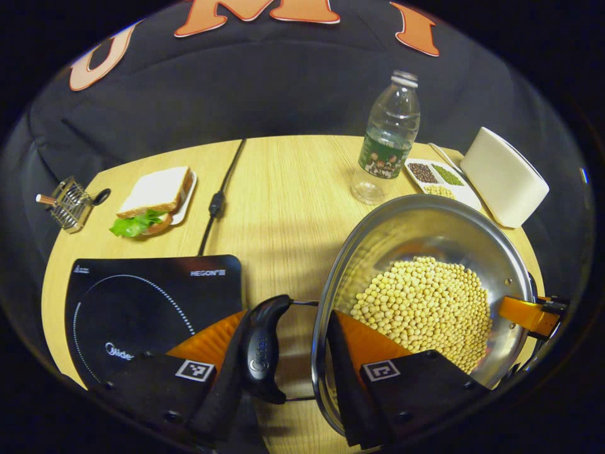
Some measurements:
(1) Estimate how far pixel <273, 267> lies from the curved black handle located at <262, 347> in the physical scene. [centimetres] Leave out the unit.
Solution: 11.5
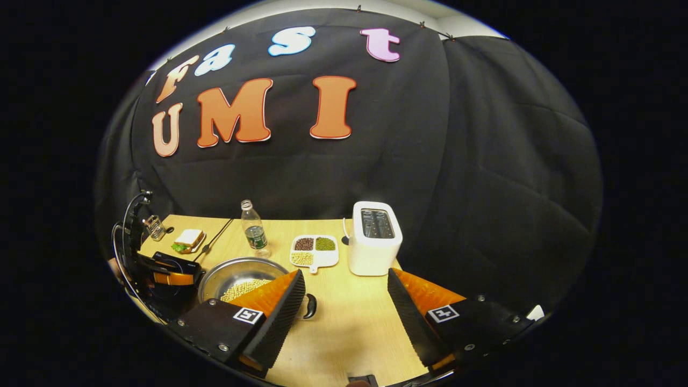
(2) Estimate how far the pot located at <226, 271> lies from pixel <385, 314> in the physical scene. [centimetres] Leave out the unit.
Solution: 43.7
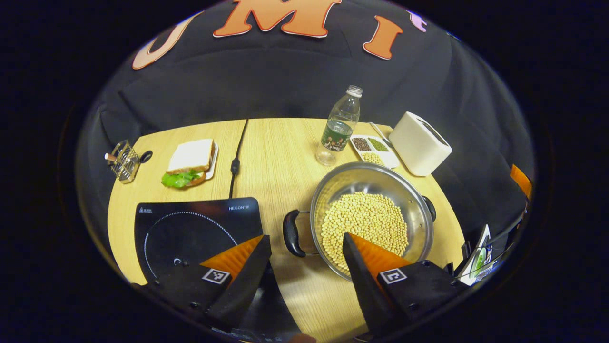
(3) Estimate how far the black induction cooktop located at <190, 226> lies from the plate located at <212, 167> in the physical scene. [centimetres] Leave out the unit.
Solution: 16.7
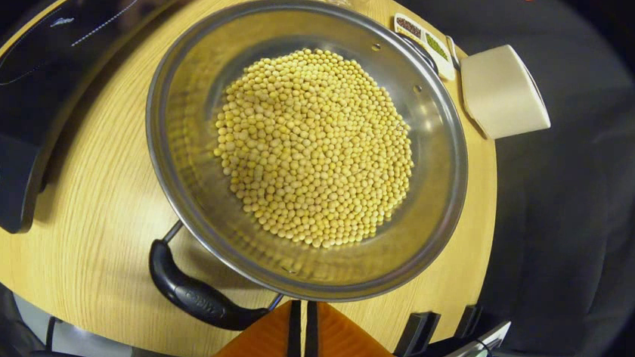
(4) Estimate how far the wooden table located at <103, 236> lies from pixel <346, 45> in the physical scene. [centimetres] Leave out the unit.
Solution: 27.9
